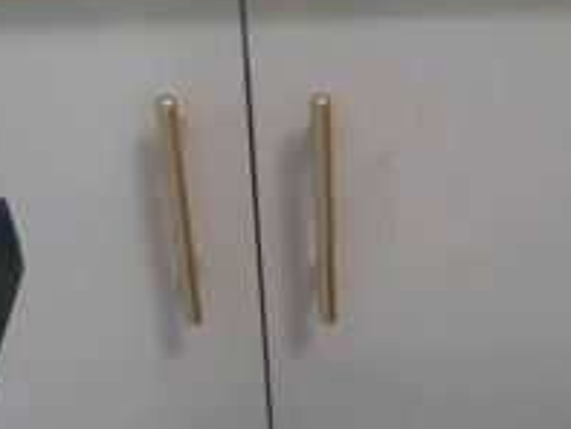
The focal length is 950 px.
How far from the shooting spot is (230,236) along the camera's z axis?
52.9 cm

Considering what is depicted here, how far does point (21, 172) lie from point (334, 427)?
25.7 centimetres

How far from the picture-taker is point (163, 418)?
0.607 m

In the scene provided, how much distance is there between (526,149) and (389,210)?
0.260ft

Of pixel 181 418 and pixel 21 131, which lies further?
pixel 181 418

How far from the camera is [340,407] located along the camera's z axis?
60.1cm

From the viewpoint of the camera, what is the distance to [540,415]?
23.87 inches

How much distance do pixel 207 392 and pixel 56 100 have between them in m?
0.213

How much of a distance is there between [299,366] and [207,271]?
0.298 feet

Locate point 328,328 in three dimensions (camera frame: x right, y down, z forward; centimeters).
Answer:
(2.7, 6.9, 56.6)

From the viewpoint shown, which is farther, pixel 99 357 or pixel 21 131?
pixel 99 357

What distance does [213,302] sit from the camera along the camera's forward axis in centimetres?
55.5

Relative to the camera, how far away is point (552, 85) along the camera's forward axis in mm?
479

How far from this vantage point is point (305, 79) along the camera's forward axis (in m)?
0.479

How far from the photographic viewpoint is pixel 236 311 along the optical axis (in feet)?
1.835

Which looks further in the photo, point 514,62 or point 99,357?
point 99,357

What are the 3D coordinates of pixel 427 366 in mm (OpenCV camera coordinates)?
(89, 94, 583)

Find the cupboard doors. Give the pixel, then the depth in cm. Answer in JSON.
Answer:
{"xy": [247, 285], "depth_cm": 54.9}
